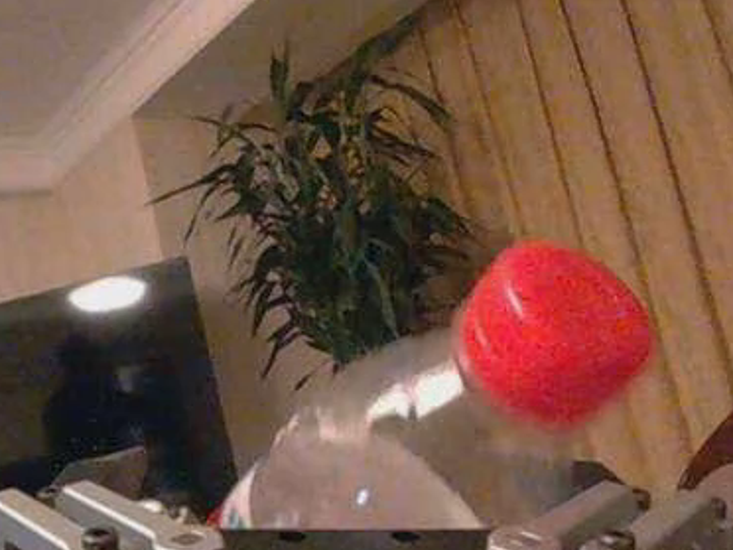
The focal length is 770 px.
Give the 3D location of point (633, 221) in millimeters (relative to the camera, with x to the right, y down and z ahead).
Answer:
(787, -157, 2373)

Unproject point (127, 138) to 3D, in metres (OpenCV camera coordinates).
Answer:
(-0.915, -0.520, 2.879)

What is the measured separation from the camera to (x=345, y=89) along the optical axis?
2.232 m

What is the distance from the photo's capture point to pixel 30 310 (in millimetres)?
2440

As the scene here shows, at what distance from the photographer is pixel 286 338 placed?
2439 mm

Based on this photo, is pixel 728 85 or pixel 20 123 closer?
pixel 728 85

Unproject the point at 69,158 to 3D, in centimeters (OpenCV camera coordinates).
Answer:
(-125.3, -49.2, 315.9)

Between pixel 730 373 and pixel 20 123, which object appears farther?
pixel 20 123

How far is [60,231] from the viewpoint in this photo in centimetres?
329.9

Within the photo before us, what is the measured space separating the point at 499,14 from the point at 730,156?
89.2 centimetres

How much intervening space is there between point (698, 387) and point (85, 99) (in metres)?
2.389

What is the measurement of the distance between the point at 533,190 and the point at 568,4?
58.0cm

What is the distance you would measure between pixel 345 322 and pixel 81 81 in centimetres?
151.6

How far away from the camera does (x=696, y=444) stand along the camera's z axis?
2.310 metres

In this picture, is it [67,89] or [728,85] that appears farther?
[67,89]

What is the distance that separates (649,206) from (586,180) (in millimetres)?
214

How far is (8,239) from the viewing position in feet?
10.309

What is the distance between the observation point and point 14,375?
239.4cm

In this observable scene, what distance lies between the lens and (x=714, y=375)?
2.265 m

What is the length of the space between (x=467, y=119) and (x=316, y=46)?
613 millimetres

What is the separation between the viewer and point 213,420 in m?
2.476
